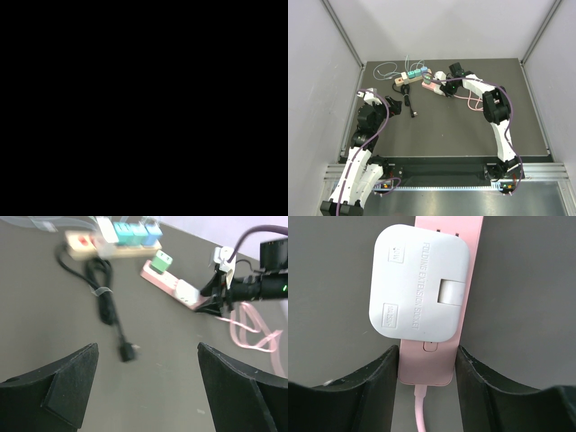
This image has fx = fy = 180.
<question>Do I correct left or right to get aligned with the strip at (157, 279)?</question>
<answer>right</answer>
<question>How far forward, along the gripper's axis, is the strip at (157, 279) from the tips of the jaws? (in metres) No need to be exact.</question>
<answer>0.30</answer>
